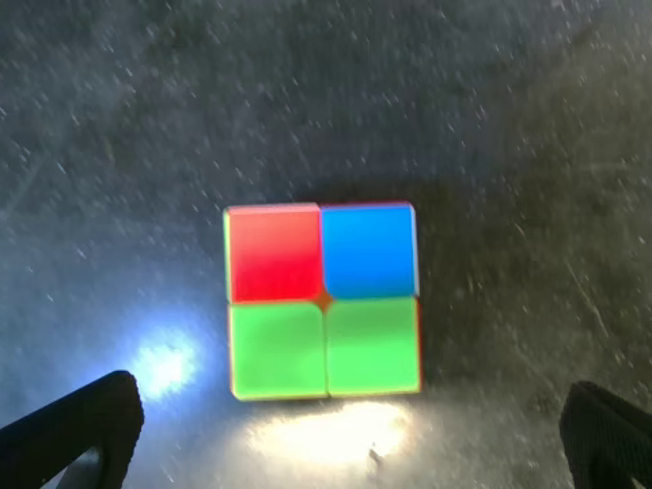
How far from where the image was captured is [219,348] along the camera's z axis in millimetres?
165

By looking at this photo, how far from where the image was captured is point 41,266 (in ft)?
0.549

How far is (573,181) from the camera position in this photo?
0.159m

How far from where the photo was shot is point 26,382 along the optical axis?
0.168 metres

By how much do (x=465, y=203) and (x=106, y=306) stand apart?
137 mm

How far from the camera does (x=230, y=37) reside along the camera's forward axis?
0.536ft

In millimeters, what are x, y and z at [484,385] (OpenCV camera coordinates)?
(60, 53, 162)

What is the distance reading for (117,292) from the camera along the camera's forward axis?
16.6 cm

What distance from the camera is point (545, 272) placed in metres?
0.161

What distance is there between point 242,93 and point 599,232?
14.2 cm

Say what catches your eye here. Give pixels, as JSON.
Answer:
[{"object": "small cube", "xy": [325, 299]}]

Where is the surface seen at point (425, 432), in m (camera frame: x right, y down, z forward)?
(0.038, 0.071, 0.164)

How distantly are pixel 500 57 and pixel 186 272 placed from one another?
0.139 metres

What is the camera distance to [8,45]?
166 mm

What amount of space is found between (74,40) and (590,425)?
0.197m
